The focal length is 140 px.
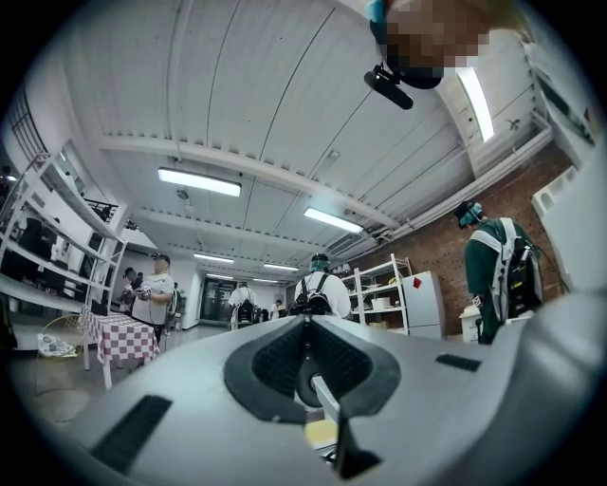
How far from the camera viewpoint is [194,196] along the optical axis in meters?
2.204

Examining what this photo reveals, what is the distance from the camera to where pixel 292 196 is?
244.8 centimetres

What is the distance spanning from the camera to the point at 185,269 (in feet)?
14.668

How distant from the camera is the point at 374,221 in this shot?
10.366 ft

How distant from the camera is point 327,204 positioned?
2650 millimetres

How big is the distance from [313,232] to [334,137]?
232.2 cm

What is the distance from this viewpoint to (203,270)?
5.120 metres

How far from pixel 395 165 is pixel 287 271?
4764 mm

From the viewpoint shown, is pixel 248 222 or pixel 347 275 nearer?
pixel 248 222

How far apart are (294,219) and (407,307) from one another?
111.54 inches

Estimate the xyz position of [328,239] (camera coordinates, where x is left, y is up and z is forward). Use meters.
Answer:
(-0.637, 0.186, 3.968)

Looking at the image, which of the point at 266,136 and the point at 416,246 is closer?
the point at 266,136

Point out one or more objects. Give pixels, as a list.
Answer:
- checkered table [121,338]
- backpack [320,289]

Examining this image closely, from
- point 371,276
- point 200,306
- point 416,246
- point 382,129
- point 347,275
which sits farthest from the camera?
point 200,306

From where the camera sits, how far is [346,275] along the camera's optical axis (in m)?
3.904

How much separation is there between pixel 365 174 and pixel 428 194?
1.537 meters

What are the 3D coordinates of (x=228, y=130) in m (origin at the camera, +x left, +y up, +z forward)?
(0.926, 1.382, 1.305)

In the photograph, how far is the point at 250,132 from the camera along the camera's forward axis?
1375 mm
